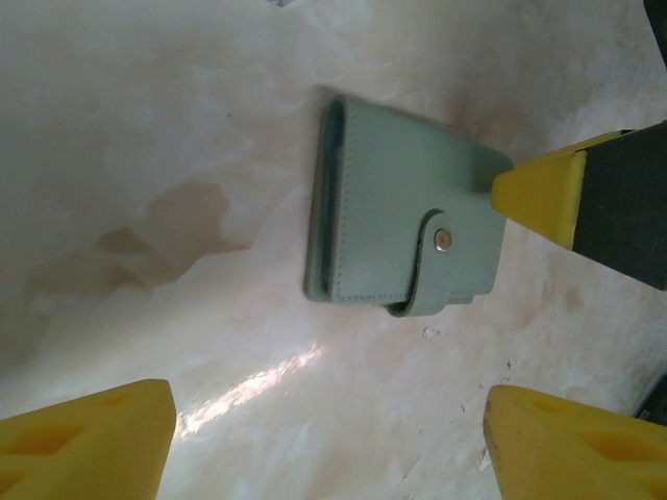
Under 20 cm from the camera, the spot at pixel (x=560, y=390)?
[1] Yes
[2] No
2
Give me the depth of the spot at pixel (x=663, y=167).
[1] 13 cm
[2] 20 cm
1
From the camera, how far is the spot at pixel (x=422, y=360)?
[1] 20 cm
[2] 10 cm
1
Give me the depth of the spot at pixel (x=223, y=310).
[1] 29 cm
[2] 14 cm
2
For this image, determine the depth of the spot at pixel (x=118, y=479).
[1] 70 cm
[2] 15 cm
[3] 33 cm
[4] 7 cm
4
